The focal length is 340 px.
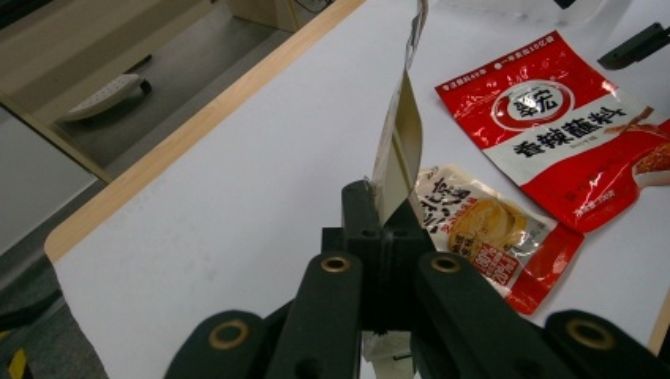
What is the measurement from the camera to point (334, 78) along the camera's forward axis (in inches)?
19.15

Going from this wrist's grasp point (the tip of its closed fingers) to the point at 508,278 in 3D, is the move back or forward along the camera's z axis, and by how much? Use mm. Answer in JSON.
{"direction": "forward", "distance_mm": 152}

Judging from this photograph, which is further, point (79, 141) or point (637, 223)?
point (79, 141)

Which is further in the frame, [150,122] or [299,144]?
[150,122]

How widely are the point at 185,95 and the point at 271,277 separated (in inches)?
63.20

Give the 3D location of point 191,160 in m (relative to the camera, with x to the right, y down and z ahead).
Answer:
(-0.189, -0.038, 0.454)

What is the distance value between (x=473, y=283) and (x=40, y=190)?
1.58 m

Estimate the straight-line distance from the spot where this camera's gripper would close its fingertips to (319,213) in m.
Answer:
0.25

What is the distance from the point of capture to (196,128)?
52.3 centimetres

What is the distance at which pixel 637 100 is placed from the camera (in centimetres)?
33.8

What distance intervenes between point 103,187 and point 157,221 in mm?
1231

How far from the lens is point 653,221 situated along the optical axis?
27.8 centimetres

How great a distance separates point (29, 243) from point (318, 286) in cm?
164.3

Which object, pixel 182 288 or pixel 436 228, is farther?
pixel 182 288

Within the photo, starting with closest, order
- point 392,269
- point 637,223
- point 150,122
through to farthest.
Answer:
point 392,269 < point 637,223 < point 150,122

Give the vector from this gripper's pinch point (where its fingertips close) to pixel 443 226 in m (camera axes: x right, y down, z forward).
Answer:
(0.087, 0.027, 0.192)

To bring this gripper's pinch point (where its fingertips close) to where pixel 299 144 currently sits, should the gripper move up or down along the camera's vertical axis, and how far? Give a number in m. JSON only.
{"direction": "up", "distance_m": 0.062}

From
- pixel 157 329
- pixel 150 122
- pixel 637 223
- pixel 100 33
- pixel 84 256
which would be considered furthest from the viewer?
pixel 150 122

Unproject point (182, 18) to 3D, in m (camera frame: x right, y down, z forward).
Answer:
(-0.604, -0.682, 1.356)

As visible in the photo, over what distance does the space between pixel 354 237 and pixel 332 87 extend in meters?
0.42

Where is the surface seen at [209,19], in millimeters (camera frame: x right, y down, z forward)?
(-772, -1049, 2108)

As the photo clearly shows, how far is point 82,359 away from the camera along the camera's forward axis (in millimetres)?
992

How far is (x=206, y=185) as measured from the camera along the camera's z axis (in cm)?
42.1

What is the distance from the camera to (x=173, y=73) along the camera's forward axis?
1831 mm

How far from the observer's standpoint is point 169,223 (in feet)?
1.31

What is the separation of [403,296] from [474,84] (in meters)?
0.38

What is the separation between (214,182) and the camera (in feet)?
1.38
